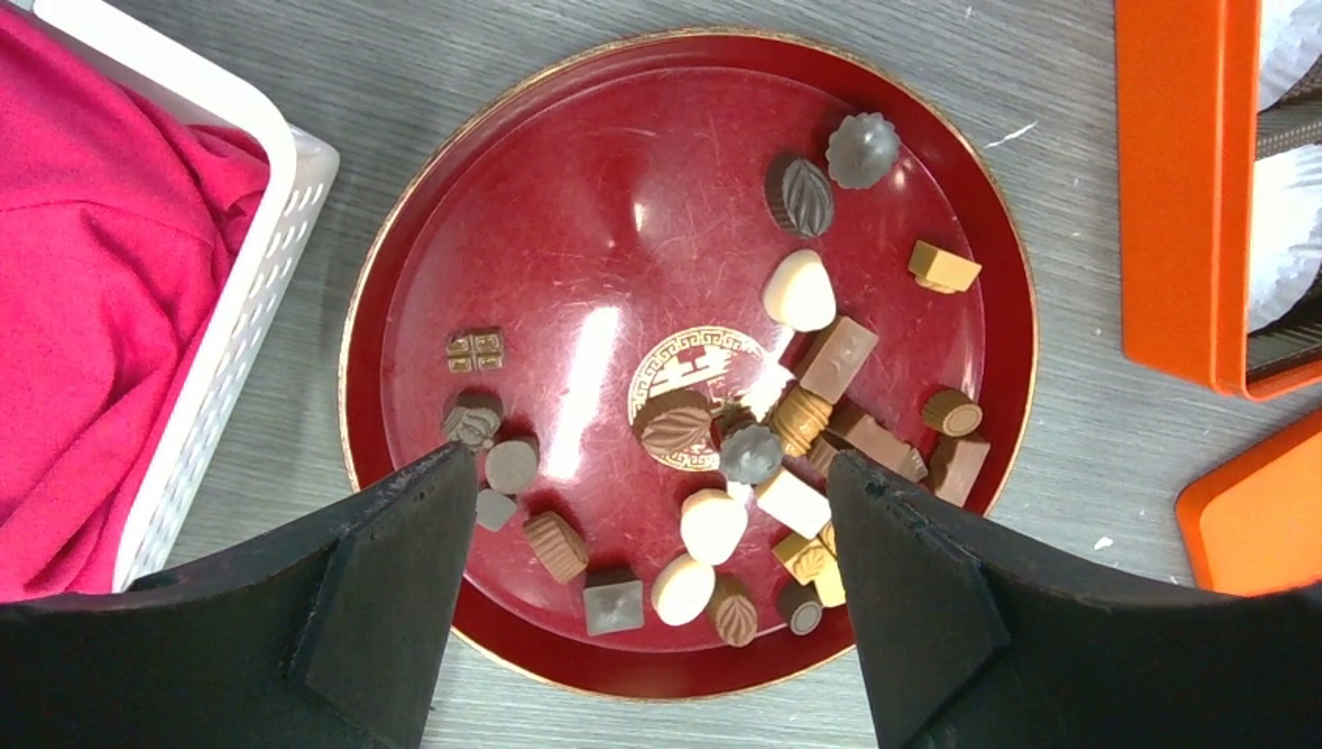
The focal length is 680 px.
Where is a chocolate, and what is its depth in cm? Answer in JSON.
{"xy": [842, 347], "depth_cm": 29.4}
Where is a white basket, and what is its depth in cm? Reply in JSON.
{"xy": [153, 66], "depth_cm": 16.7}
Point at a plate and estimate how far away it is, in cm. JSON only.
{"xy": [580, 233], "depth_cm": 27.7}
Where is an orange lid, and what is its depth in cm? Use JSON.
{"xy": [1251, 507], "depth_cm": 38.7}
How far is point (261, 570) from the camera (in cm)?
7.9
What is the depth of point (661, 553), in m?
0.332
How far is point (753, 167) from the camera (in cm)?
27.9
